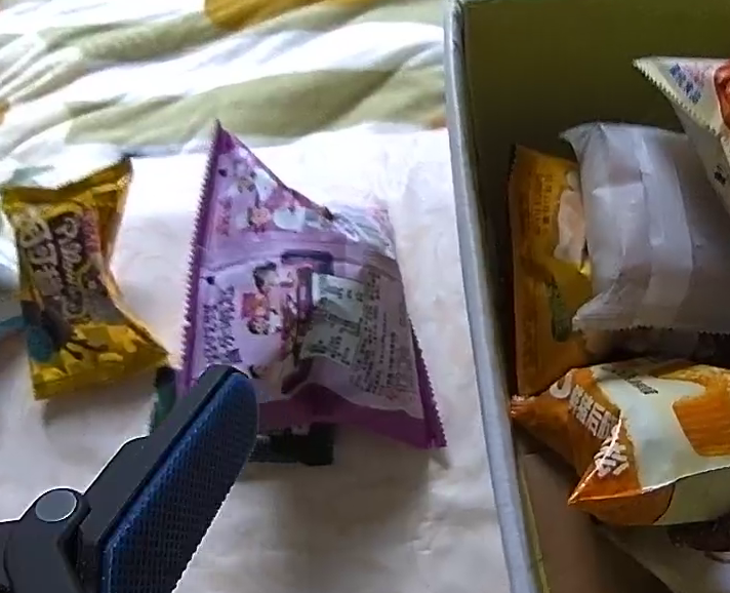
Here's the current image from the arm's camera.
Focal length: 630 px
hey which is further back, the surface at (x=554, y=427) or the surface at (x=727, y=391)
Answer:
Probably the surface at (x=554, y=427).
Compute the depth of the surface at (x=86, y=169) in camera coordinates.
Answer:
64.2 centimetres or so.
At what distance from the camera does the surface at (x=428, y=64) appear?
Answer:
It's about 63.3 centimetres away.
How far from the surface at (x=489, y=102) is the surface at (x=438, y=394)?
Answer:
Roughly 14.8 centimetres.
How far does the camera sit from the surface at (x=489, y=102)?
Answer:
The depth is 29.8 centimetres.
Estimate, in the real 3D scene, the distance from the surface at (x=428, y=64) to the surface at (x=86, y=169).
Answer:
It's about 39.3 centimetres.
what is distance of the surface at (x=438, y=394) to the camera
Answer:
Its depth is about 31.4 centimetres.
